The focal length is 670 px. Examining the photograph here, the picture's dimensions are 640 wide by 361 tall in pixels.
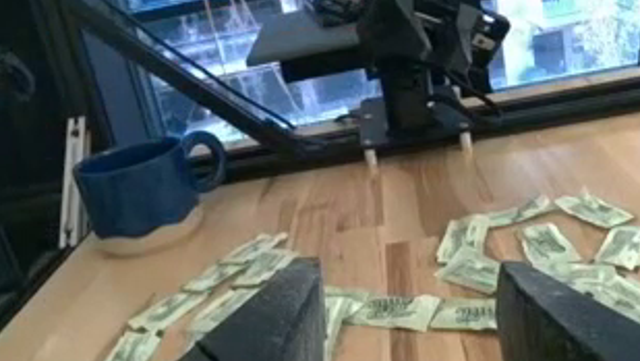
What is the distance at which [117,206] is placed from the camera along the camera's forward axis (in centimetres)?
63.1

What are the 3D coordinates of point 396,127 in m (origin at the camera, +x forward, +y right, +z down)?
(0.764, 0.088, -0.060)

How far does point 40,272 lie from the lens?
2.168ft

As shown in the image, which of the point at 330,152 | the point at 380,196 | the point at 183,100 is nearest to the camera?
the point at 380,196

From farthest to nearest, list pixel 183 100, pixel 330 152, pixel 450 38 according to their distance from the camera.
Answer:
1. pixel 183 100
2. pixel 330 152
3. pixel 450 38

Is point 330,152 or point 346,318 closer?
point 346,318

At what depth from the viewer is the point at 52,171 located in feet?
2.958

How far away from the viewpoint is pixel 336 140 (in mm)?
789

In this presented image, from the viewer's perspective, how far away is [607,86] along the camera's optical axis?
2.609 ft

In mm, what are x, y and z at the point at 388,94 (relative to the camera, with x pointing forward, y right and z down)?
(751, 77, -96)

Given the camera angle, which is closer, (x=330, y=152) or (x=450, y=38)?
(x=450, y=38)

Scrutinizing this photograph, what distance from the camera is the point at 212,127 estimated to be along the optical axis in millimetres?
863

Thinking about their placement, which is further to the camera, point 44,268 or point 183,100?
point 183,100

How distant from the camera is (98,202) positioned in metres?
0.634

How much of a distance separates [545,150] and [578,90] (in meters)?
0.170

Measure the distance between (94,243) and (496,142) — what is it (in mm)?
436

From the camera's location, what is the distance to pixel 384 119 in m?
0.800

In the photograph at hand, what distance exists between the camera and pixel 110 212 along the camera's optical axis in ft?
2.082

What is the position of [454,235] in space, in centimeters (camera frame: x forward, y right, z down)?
(54.5, 11.0, 4.4)

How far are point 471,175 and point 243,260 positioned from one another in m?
0.237

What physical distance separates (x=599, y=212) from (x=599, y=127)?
21.6 cm

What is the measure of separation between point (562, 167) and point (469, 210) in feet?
0.378

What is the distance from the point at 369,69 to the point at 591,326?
66.6 centimetres
